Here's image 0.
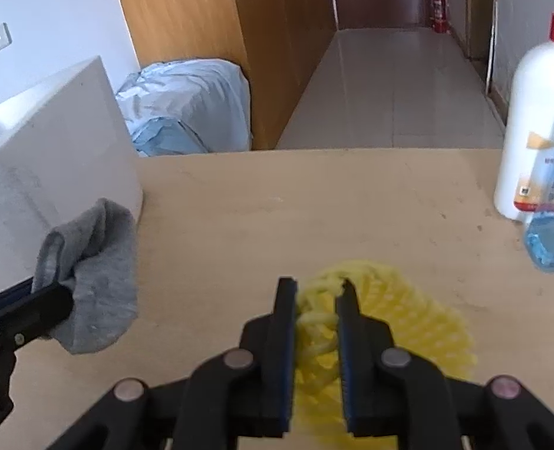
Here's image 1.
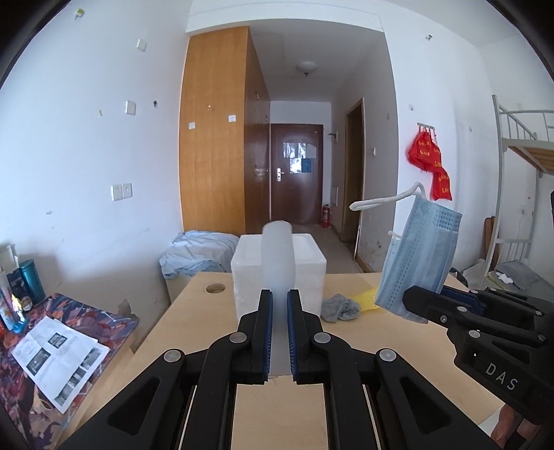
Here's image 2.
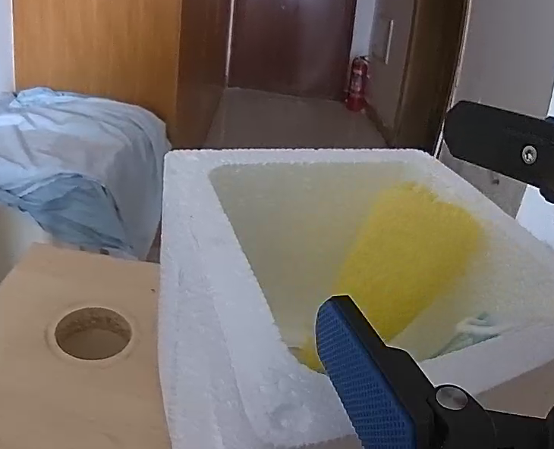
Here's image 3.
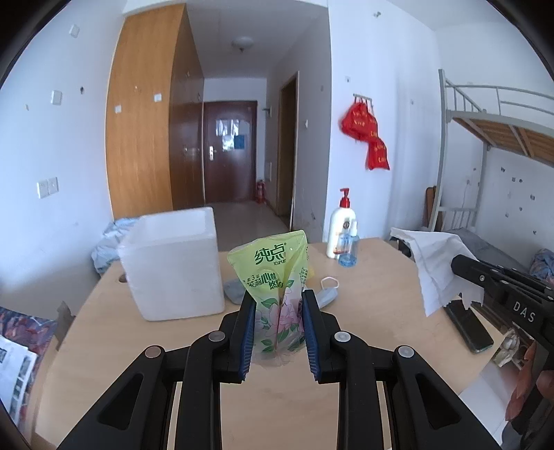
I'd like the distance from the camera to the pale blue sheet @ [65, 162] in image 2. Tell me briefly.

The camera is 1061 mm from the pale blue sheet @ [65, 162] in image 2.

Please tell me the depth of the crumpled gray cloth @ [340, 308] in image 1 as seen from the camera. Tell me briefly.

That's 458 mm.

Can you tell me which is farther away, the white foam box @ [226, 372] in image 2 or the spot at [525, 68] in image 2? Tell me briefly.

The more distant is the spot at [525, 68] in image 2.

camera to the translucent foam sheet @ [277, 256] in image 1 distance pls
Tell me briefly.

I'd estimate 141 mm.

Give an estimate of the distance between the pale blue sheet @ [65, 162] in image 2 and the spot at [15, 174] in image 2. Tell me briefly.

Roughly 132 mm.

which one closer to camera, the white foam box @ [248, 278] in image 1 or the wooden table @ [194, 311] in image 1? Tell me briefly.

It looks like the white foam box is nearer.

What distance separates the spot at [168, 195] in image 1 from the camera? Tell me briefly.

About 1500 mm from the camera.

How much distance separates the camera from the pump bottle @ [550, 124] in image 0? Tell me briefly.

Looks like 178 mm.

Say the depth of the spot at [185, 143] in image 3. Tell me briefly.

2002 mm from the camera.

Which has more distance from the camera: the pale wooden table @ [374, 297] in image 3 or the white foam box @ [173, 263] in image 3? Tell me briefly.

I think the pale wooden table.

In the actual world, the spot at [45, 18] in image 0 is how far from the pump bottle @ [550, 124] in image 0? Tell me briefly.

That's roughly 1518 mm.

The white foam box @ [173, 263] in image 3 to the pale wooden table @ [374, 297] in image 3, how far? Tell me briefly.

Best guess: 405 mm.

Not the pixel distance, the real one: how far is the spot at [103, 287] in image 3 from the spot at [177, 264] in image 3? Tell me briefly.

roughly 322 mm

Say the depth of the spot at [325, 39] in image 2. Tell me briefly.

It's roughly 3685 mm from the lens.

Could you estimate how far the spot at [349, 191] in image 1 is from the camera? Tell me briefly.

2971 mm or so.

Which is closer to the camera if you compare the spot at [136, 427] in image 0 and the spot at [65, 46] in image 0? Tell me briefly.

The spot at [136, 427] in image 0.

